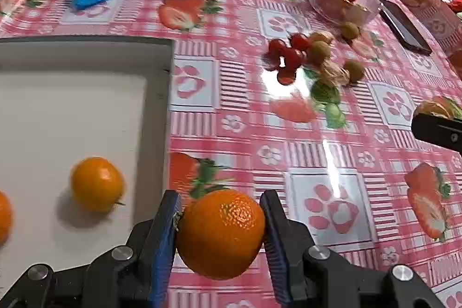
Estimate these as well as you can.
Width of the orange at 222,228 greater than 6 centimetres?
nope
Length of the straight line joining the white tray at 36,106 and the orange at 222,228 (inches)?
~8.5 inches
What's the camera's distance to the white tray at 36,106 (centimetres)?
~22.0 centimetres
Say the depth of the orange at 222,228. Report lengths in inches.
~3.6 inches
